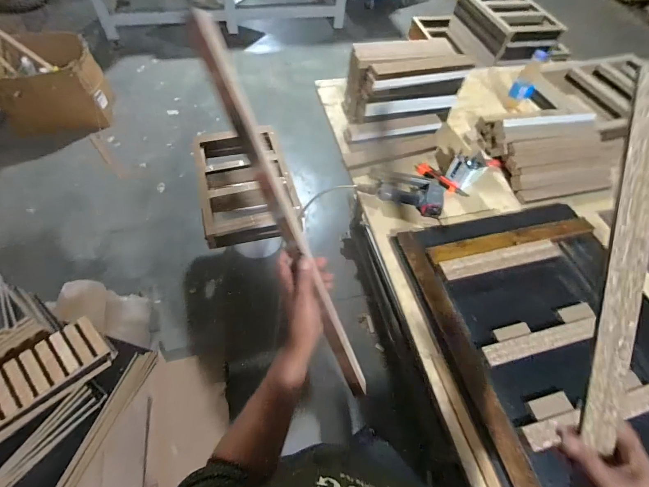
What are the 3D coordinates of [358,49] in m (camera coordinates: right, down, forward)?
(0.102, -0.580, 0.975)

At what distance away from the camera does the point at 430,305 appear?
0.73 metres

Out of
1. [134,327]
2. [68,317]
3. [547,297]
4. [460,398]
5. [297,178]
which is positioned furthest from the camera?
[297,178]

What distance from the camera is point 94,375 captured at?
0.82 meters

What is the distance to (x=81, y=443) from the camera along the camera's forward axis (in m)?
0.85

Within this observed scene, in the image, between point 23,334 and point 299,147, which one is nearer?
point 23,334

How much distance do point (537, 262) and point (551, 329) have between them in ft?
0.56

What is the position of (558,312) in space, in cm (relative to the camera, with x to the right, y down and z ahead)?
(54.0, 15.8, 75.1)

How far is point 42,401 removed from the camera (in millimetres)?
737

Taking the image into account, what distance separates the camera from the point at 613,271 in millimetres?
355

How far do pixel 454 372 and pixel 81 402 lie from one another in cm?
89.6

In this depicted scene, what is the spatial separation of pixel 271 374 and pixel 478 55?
2.39 m

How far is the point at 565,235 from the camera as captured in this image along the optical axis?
2.761 feet

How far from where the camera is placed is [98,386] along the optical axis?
2.771ft

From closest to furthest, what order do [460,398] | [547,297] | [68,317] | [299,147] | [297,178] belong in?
[460,398] → [547,297] → [68,317] → [297,178] → [299,147]

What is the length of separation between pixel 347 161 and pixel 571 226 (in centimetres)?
62.4

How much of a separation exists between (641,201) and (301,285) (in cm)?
38.0

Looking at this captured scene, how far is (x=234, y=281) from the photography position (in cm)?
161.8

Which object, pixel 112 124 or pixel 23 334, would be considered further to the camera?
pixel 112 124

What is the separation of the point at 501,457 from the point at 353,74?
1020 millimetres

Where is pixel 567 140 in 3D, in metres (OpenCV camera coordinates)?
(0.667, -0.283, 0.893)

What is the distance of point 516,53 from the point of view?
1898mm

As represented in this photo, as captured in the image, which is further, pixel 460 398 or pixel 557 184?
pixel 557 184
